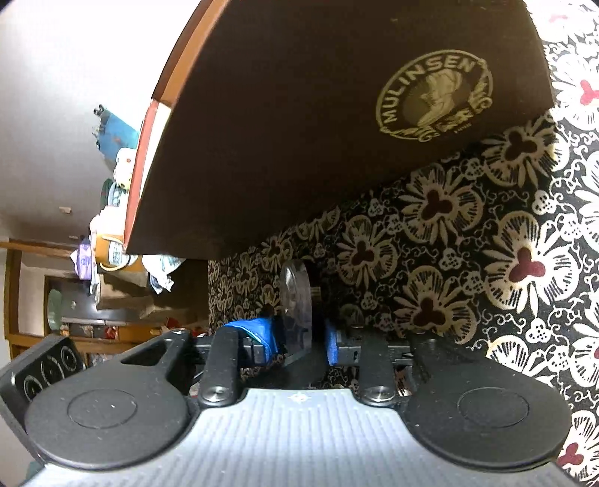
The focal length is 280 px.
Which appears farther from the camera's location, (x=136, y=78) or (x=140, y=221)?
(x=136, y=78)

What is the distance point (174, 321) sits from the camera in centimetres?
134.8

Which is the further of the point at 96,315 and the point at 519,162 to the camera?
the point at 96,315

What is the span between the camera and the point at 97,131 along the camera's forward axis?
69.9 centimetres

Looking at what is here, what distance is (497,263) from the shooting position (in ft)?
0.297

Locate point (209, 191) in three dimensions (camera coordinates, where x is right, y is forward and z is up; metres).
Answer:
(-0.037, 0.106, 0.022)

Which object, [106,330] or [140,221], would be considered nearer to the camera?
[140,221]

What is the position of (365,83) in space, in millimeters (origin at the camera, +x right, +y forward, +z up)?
(17, 63, 42)

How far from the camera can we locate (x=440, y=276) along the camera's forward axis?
0.110m

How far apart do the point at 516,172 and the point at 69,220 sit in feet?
6.488

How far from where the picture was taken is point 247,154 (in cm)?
8.6

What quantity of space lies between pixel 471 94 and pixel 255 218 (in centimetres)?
12.3

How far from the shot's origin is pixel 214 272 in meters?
0.305

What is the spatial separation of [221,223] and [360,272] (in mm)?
80

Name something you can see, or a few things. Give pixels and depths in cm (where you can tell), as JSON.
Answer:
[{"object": "dispenser", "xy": [296, 300]}, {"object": "brown box", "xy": [337, 131], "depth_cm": 8.2}]

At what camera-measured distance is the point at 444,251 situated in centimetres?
11.0

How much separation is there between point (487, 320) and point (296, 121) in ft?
0.332

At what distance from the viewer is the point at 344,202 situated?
16.0cm
